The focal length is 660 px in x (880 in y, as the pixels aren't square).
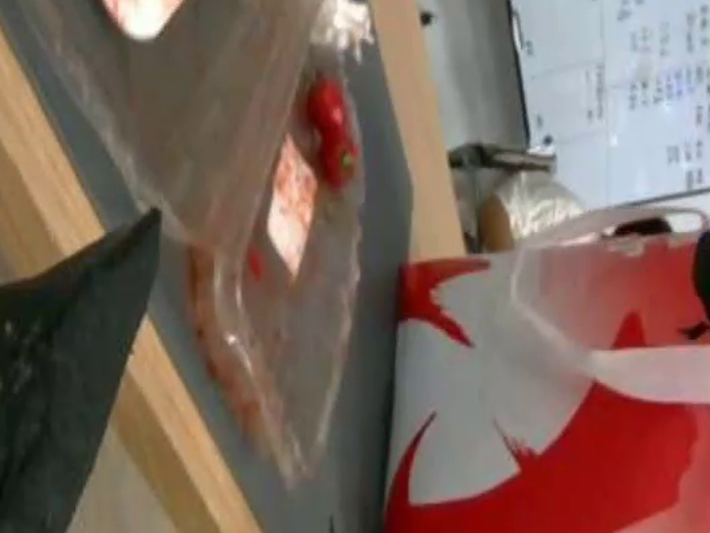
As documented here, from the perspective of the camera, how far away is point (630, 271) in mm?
421

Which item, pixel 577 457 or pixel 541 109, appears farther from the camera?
pixel 541 109

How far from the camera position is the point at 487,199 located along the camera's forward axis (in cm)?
221.9

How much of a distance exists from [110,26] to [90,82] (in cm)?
2.2

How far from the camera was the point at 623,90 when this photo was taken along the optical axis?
9.881 feet

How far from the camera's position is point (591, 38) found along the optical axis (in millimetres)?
3080

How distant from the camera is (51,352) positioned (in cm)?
8.8

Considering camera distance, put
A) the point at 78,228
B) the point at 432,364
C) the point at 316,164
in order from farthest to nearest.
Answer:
the point at 432,364 → the point at 316,164 → the point at 78,228

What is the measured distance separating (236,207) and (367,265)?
249mm

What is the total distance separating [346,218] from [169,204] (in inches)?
6.28

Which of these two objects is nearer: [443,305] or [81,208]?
[81,208]

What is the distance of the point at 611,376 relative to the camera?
1.202 ft

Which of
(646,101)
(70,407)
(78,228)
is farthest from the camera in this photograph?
(646,101)

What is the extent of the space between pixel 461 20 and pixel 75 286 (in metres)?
3.357

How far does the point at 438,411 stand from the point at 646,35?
2.835m

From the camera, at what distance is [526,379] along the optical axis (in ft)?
1.423

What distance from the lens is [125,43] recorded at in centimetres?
23.1

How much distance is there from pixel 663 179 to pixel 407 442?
310.6cm

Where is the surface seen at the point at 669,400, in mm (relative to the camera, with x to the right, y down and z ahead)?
(175, 56, 358)

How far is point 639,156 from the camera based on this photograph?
124.00 inches

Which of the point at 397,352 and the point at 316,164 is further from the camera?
the point at 397,352

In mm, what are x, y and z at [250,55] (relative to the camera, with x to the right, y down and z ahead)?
(-49, -75, 308)

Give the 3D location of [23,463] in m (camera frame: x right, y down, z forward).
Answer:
(-0.041, 0.018, 0.082)
